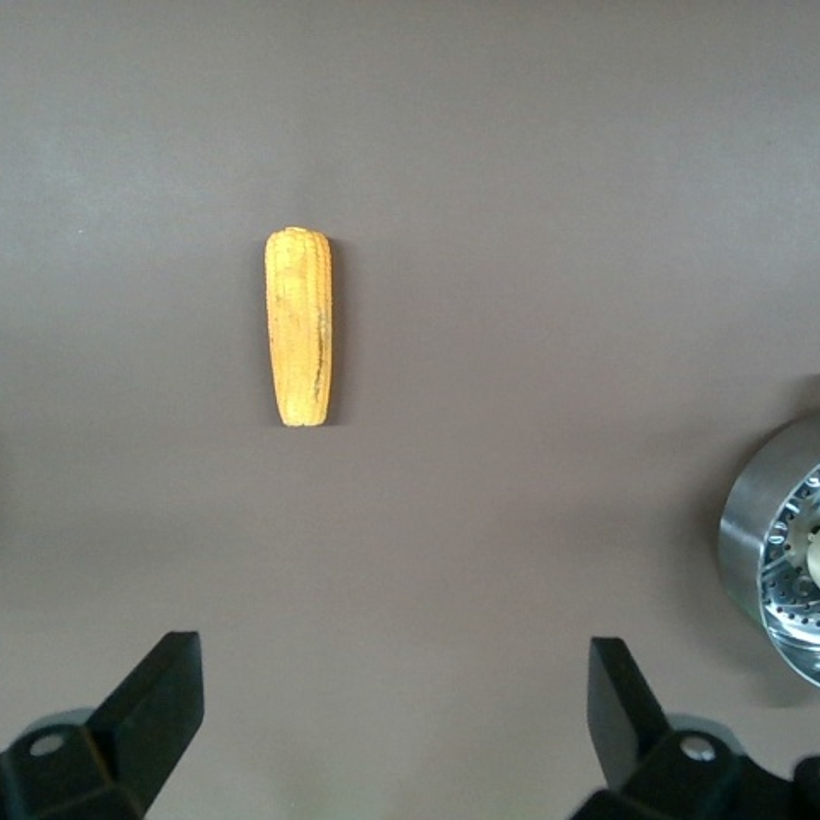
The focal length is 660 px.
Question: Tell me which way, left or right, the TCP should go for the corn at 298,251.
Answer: left

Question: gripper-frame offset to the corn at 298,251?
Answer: left by 0.096 metres; up by 0.141 metres; forward by 0.350 metres

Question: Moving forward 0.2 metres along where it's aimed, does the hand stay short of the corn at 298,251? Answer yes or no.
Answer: yes

